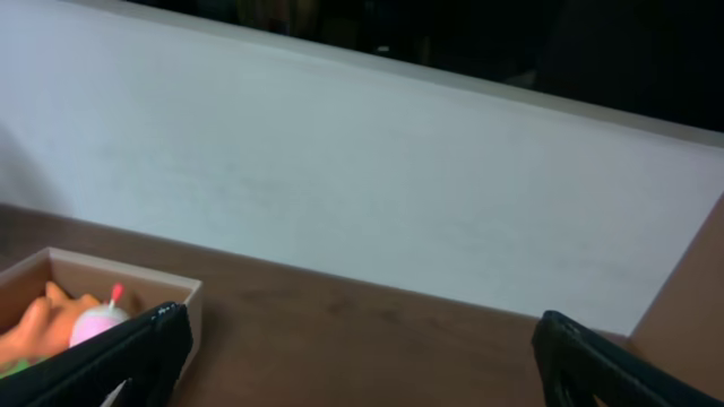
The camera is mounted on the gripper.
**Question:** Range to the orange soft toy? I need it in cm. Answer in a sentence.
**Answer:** From the lens, the orange soft toy is about 36.3 cm away.

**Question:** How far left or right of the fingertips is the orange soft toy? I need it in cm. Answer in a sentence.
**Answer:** The horizontal offset in the image from the tool tip to the orange soft toy is 32.0 cm to the left.

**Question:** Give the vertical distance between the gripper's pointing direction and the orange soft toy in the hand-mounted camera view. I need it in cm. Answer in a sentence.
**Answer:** Aligning the fingers with the orange soft toy, as seen in the wrist camera, takes a vertical move of 20.4 cm down.

